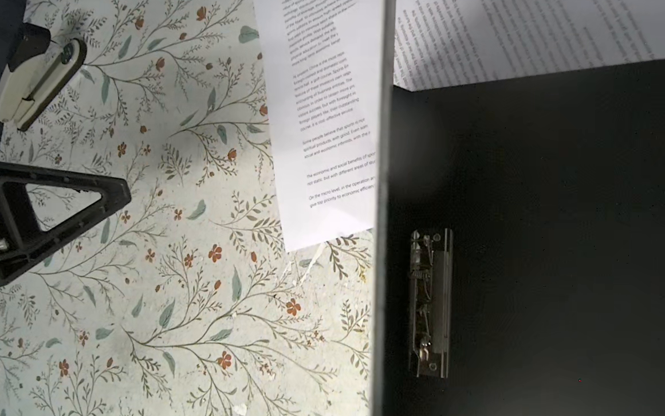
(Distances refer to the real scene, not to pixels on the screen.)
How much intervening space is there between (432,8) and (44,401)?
1.934ft

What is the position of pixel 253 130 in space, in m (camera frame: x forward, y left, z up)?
(0.392, 0.075, 0.070)

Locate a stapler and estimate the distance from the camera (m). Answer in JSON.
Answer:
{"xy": [35, 82], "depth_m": 0.570}

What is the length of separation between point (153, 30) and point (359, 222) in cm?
36.3

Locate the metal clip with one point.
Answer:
(430, 301)

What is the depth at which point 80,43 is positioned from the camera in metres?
0.56

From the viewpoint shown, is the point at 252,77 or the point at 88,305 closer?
the point at 252,77

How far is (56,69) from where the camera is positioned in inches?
22.60

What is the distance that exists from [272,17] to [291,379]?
0.33m

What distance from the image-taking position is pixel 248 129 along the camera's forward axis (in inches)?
15.56

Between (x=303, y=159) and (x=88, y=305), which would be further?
(x=88, y=305)

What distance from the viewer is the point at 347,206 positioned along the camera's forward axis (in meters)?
0.33

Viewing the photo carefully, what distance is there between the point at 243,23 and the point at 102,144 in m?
0.23

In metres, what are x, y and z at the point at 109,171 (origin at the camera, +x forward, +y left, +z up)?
(0.497, 0.262, 0.039)

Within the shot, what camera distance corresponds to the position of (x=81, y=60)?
563 millimetres

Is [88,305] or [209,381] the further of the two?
[88,305]

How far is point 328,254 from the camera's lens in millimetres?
328

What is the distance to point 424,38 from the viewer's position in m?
0.32

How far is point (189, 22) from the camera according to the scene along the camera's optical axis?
468mm
